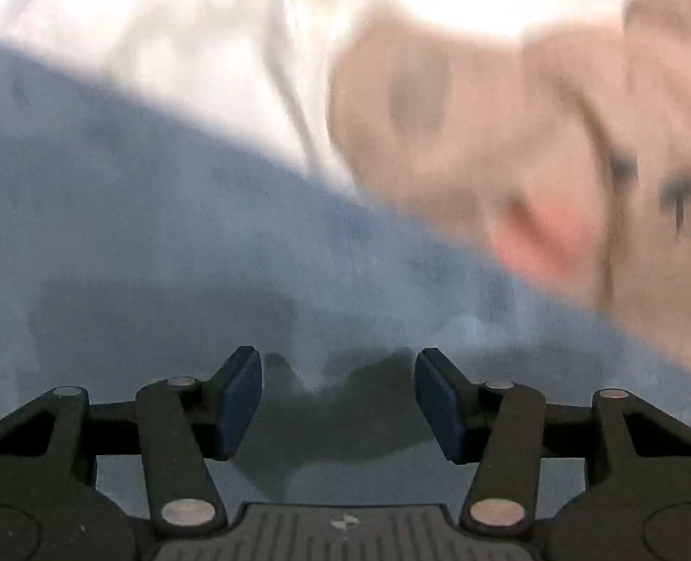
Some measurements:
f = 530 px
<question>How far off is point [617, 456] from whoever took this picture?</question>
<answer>7 centimetres, roughly.</answer>
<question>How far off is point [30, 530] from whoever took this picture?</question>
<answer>5 centimetres, roughly.</answer>
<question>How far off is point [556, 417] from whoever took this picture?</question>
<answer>9 centimetres, roughly.</answer>
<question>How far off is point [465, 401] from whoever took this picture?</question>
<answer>9 centimetres, roughly.</answer>
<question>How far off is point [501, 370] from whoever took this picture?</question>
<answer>15 centimetres, roughly.</answer>
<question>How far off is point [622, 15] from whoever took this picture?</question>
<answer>14 centimetres, roughly.</answer>
